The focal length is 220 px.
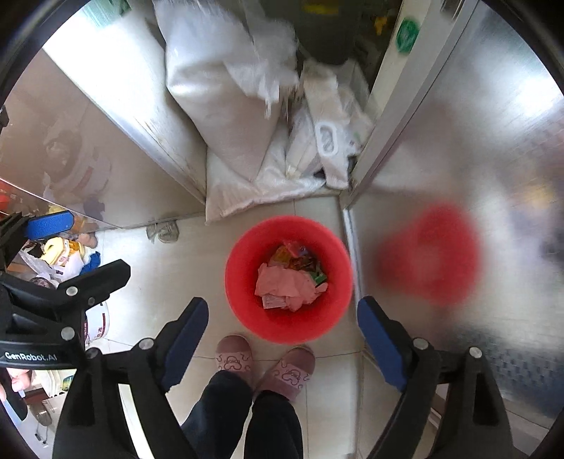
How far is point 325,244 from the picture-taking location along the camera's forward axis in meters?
0.407

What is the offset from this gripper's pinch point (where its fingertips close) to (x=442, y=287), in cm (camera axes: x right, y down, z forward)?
(17.1, 1.5, 5.1)

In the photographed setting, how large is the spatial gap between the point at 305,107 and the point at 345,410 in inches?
33.14

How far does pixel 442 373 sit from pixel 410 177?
0.236m

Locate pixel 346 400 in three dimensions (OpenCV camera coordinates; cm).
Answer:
(20.0, 51.0, 51.6)

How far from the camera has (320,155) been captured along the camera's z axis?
1.330 feet

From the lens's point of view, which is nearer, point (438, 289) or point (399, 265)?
point (438, 289)

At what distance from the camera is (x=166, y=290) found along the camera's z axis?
2.019 ft

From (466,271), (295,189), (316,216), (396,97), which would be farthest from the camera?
(316,216)

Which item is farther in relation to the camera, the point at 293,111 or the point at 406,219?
the point at 293,111

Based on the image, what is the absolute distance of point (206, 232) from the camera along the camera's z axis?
638 mm

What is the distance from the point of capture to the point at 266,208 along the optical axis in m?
0.641

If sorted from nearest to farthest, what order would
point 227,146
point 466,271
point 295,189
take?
point 466,271, point 227,146, point 295,189

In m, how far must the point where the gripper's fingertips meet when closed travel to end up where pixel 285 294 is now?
0.378

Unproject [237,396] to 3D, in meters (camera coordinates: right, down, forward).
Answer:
(-0.112, 0.373, 0.403)

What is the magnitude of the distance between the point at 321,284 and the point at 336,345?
0.673ft

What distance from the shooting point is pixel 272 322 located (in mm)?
429

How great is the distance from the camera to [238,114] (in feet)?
0.965

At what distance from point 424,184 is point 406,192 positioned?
0.148 ft

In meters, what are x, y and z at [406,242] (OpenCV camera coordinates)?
(0.171, 0.003, 0.263)

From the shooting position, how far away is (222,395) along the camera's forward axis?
381 millimetres

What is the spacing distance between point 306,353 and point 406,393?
1.836 ft

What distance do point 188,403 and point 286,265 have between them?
62.5 cm

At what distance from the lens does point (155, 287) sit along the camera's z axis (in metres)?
0.618

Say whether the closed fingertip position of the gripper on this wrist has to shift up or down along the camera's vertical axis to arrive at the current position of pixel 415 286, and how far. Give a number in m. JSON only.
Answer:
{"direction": "down", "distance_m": 0.026}

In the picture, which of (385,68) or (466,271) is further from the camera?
(385,68)

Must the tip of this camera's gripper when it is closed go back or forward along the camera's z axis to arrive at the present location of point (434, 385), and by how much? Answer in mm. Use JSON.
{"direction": "back", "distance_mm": 85}
